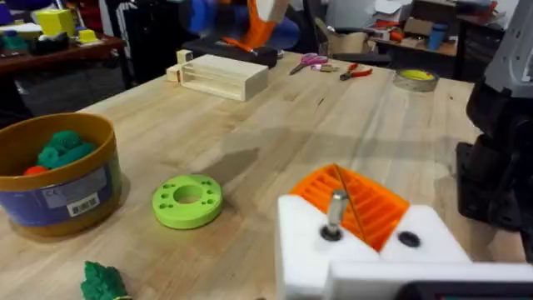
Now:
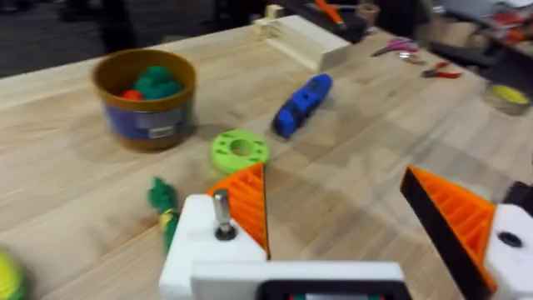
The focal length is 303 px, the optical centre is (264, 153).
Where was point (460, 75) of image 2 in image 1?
[370, 71]
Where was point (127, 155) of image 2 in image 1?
[46, 248]
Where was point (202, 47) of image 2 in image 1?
[116, 107]
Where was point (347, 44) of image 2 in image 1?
[266, 67]
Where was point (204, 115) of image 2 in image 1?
[134, 173]
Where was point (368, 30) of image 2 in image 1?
[279, 54]
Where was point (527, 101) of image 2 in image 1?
[433, 77]
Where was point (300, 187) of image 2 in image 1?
[267, 216]
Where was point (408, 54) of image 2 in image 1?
[321, 65]
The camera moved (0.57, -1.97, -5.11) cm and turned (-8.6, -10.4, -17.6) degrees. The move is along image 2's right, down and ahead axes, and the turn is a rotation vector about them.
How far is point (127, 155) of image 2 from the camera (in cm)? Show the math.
In image 1: (46, 248)
Lens distortion: small
With the camera's turn undone = (46, 248) rotated by (8.6, 10.4, 17.6) degrees = (114, 140)
Disparity in y = 140 − 155 = -15 px
Pixels from centre = 140 − 153 = -13 px
Depth = (focal length × move down − pixels from centre × move ahead) ÷ disparity = (303 × (-1.97) − (-13) × (-5.11)) ÷ (-15) = (-596.91 − 66.43) ÷ (-15) = -663.34 ÷ (-15) = 44.2 cm
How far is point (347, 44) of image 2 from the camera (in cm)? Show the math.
In image 1: (266, 67)
Lens distortion: small
With the camera's turn undone = (266, 67) rotated by (8.6, 10.4, 17.6) degrees = (358, 27)
Disparity in y = 27 − 44 = -17 px
Pixels from centre = 27 − 153 = -126 px
Depth = (focal length × move down − pixels from centre × move ahead) ÷ disparity = (303 × (-1.97) − (-126) × (-5.11)) ÷ (-17) = (-596.91 − 643.86) ÷ (-17) = -1240.77 ÷ (-17) = 73.0 cm
